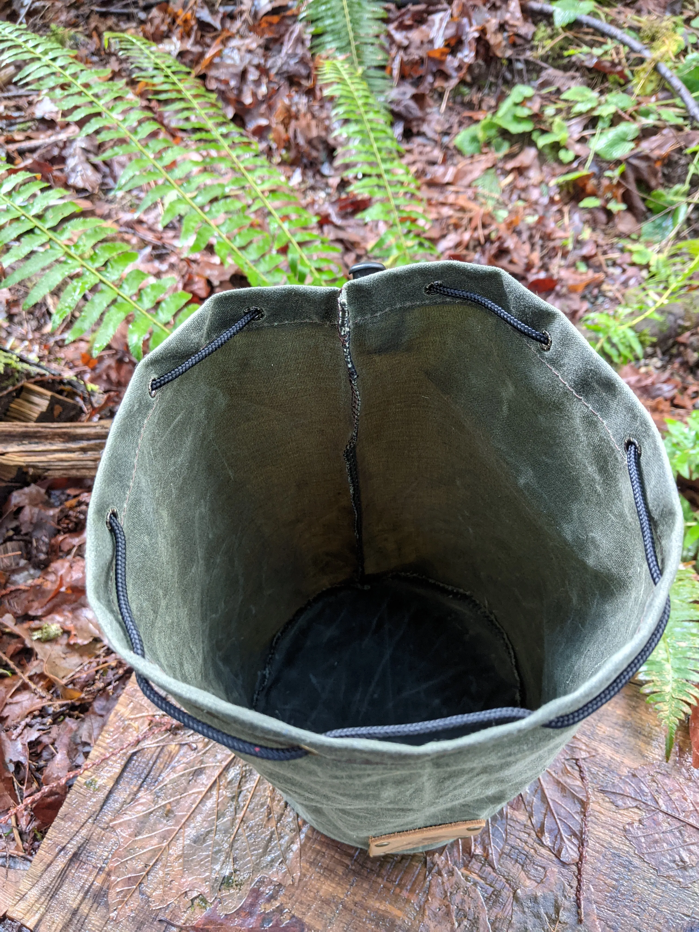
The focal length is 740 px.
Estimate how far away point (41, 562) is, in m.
0.594
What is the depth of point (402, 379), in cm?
41.5
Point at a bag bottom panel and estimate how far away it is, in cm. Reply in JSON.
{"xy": [387, 658], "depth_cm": 49.4}
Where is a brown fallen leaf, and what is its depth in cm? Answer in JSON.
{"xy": [202, 833], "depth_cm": 40.1}
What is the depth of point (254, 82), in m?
0.844
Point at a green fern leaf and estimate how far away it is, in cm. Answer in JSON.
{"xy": [230, 160], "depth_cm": 58.6}
